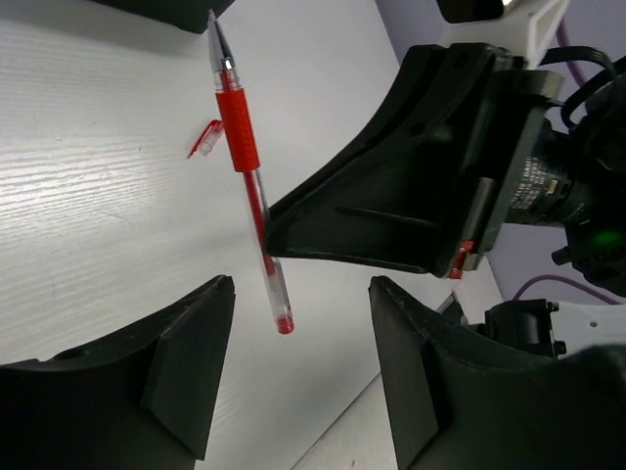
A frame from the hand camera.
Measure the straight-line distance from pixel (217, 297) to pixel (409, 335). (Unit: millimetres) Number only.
65
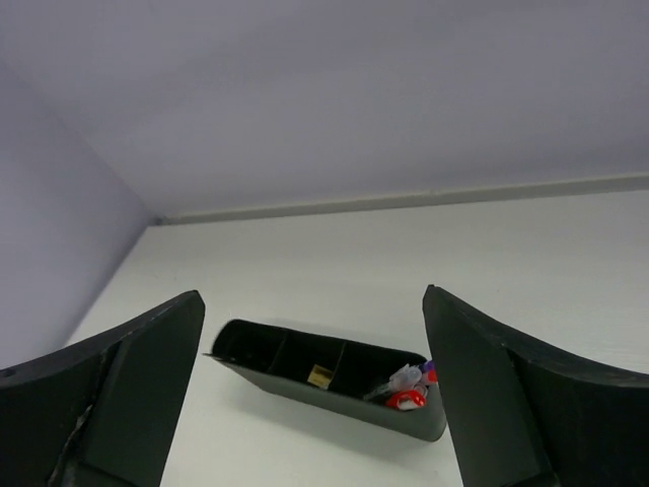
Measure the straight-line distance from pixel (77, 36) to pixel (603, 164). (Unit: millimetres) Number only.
741
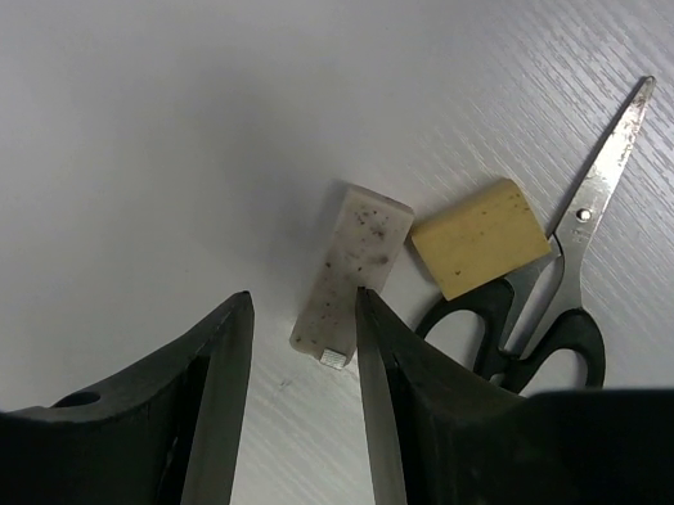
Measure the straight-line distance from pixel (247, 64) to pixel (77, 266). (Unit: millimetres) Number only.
92
